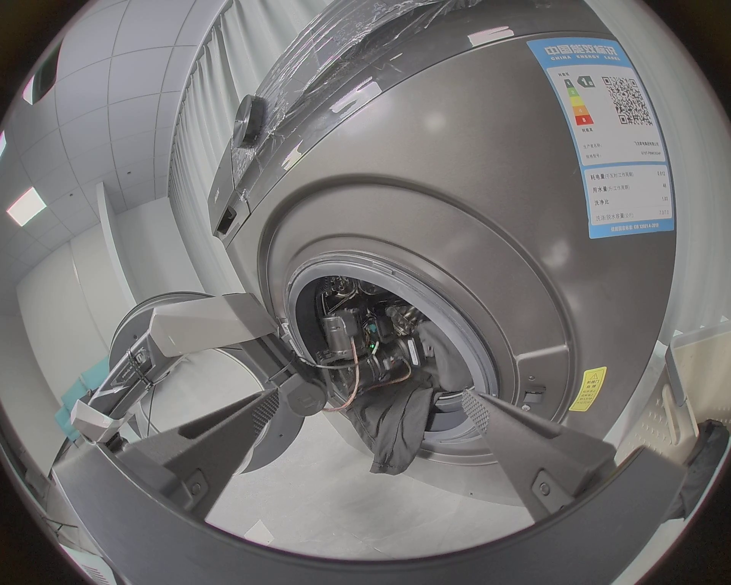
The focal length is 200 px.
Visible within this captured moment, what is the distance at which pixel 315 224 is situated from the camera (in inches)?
7.57

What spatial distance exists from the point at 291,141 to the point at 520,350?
258 millimetres

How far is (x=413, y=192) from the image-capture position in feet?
0.393

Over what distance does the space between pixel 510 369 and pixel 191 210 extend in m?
3.196

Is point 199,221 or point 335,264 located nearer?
point 335,264

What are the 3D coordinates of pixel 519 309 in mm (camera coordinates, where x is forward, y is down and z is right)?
(116, 13, 105)

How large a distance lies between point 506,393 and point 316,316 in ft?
1.034

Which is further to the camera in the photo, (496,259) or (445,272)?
(445,272)

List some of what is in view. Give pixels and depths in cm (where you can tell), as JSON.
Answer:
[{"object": "washer", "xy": [457, 190], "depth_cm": 10.2}, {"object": "port", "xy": [427, 293], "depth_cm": 15.2}, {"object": "dark garment", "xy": [395, 430]}]

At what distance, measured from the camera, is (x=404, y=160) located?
109 millimetres

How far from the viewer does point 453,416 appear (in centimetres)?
25.6

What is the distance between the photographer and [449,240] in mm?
124

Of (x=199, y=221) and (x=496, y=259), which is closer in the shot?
(x=496, y=259)

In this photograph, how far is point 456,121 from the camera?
0.081 meters

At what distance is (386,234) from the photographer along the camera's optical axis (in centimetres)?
15.2

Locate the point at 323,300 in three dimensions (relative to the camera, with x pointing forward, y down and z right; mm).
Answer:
(364, 17, -80)

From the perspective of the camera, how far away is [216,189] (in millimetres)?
278

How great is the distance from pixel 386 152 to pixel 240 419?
0.528 feet
